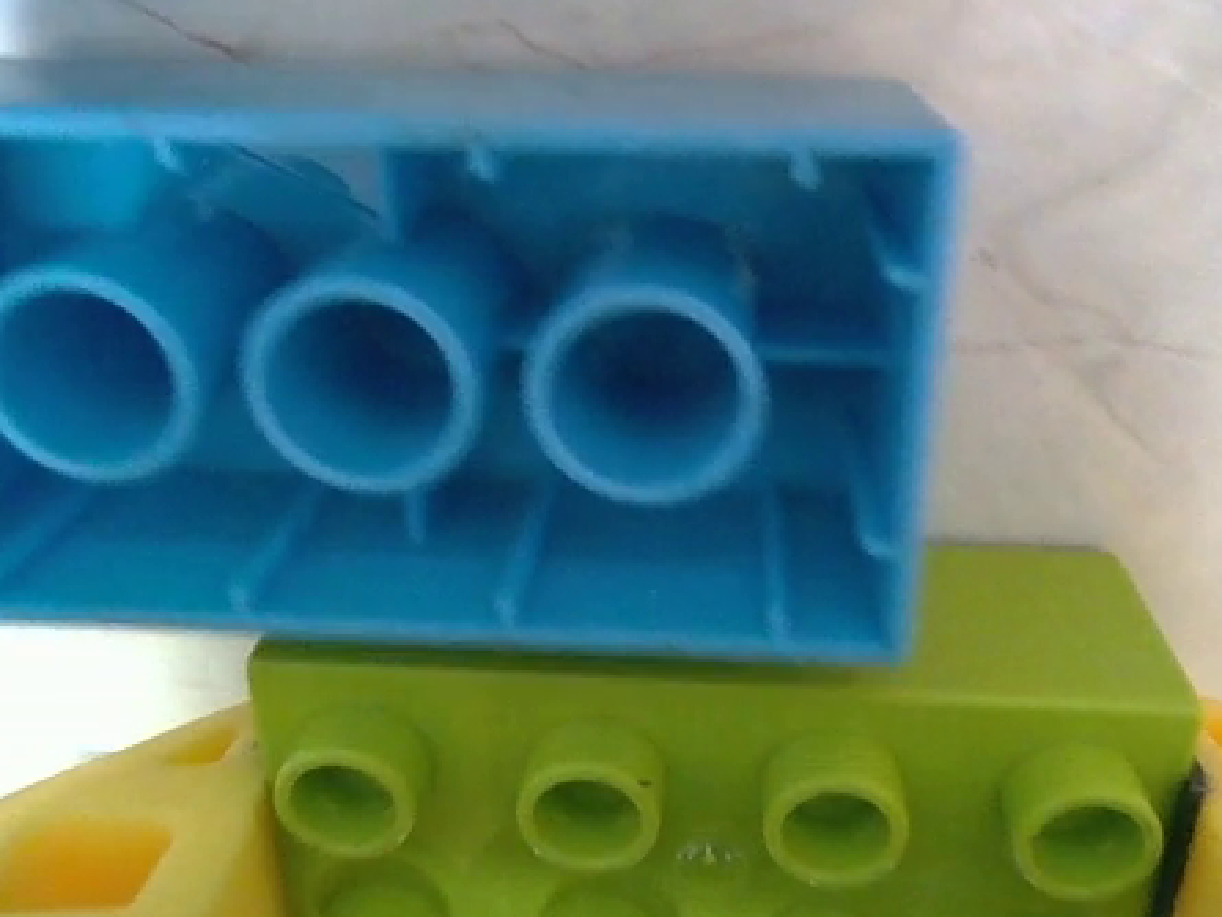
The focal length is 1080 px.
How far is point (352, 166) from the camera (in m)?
0.075
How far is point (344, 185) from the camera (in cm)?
7.5
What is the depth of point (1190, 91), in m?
0.074
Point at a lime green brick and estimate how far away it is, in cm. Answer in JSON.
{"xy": [729, 720], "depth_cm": 6.8}
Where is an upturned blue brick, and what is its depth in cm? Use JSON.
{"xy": [385, 363], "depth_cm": 7.2}
